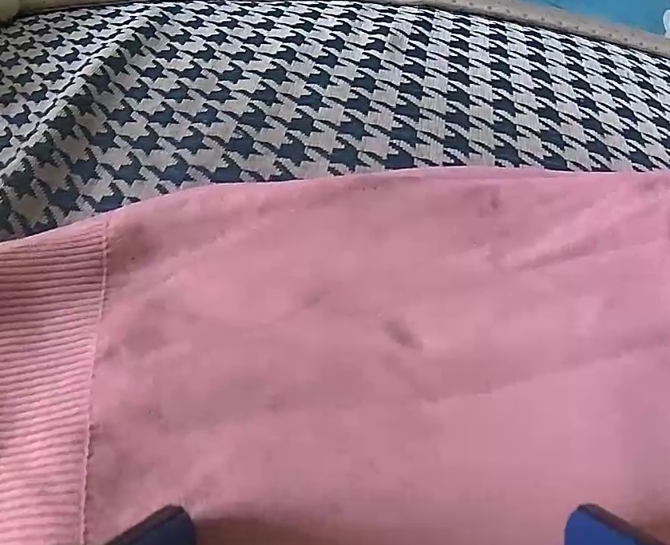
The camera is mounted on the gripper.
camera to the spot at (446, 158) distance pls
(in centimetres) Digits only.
26.7
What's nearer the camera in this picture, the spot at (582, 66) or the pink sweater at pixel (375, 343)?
pink sweater at pixel (375, 343)
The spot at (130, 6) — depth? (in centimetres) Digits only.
39.9
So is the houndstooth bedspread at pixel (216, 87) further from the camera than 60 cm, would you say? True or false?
false
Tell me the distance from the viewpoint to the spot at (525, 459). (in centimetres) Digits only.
16.1
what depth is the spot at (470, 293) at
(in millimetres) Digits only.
203
